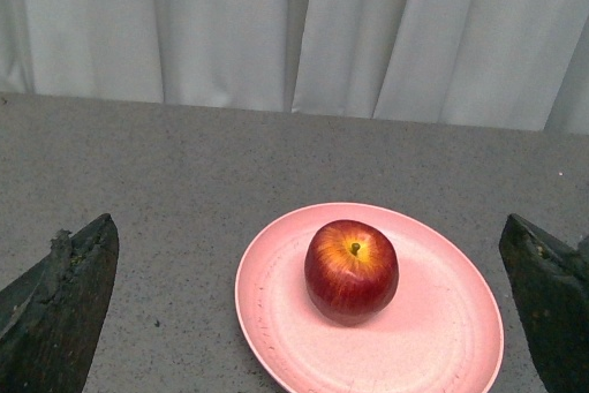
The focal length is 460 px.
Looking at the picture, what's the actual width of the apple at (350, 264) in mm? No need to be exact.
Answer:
75 mm
